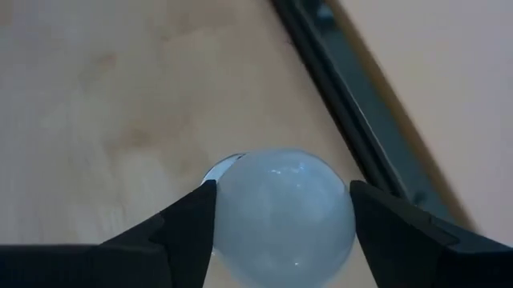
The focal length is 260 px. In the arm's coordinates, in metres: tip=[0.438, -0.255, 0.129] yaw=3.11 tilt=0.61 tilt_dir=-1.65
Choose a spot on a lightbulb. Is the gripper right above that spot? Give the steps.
Lightbulb: at (285, 210)
Going straight down, the gripper lands at: (283, 188)
Gap right in the image ~ -0.001 m
Gap up in the image ~ -0.009 m
Image right, in the arm's axes = (cos(yaw), sin(yaw)) = (cos(3.11), sin(3.11)) = (-1.000, 0.032)
Image up, in the arm's axes = (-sin(yaw), cos(yaw)) = (-0.032, -1.000)
Move = gap right * image right + gap up * image up = -0.001 * (-1.000, 0.032) + (-0.009) * (-0.032, -1.000) = (0.001, 0.009) m
Target = tip + move = (0.438, -0.255) + (0.001, 0.009) = (0.439, -0.246) m
Distance to move = sqrt(0.001**2 + 0.009**2) = 0.009 m
Lined up (within 0.02 m)? 0.009 < 0.02, so yes
